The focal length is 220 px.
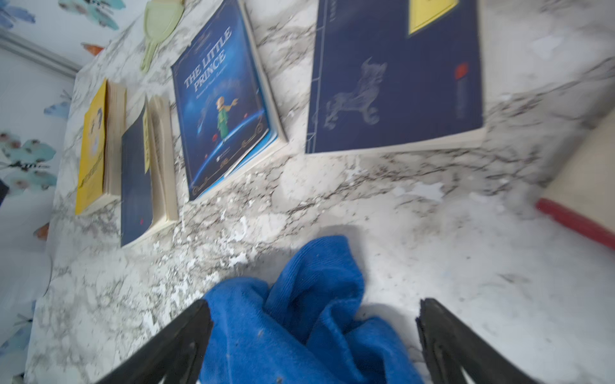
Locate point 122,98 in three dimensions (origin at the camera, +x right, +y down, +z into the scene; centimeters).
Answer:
(-35.6, -16.6, 41.0)

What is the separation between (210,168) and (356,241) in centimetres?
17.8

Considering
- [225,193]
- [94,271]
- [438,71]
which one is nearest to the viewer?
[438,71]

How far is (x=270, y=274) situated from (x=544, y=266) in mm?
191

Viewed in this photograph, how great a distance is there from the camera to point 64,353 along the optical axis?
389 mm

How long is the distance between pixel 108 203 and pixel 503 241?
1.747ft

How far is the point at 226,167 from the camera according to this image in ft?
0.734

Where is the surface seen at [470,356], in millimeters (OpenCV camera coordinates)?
(51, 49, 68)

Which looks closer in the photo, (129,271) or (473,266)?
(473,266)

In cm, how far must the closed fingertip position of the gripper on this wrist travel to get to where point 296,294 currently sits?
8.1

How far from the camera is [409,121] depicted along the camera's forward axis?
0.150 metres

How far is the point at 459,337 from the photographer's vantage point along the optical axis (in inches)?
2.91

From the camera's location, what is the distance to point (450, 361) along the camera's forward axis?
0.080m

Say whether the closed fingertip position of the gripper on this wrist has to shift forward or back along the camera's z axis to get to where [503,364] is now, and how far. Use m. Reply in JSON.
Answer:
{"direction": "back", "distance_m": 0.034}

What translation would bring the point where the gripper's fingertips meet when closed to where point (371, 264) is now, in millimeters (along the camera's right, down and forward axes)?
(47, 1, 68)

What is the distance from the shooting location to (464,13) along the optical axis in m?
0.129

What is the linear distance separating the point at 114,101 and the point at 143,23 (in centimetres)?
16.5

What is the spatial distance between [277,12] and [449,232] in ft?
0.919

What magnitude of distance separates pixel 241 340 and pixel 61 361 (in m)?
0.506

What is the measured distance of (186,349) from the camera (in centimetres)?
8.3

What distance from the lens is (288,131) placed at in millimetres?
219

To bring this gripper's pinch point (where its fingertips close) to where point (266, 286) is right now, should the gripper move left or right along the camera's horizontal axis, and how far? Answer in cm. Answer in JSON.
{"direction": "left", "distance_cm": 3.7}

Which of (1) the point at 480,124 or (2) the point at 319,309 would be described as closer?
(1) the point at 480,124

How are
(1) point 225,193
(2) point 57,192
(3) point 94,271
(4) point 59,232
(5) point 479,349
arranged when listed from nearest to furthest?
(5) point 479,349 < (1) point 225,193 < (3) point 94,271 < (4) point 59,232 < (2) point 57,192

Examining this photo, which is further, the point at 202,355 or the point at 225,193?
the point at 225,193

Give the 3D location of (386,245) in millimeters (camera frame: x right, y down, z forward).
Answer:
(58, 38, 160)

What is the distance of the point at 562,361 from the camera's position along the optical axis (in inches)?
4.40
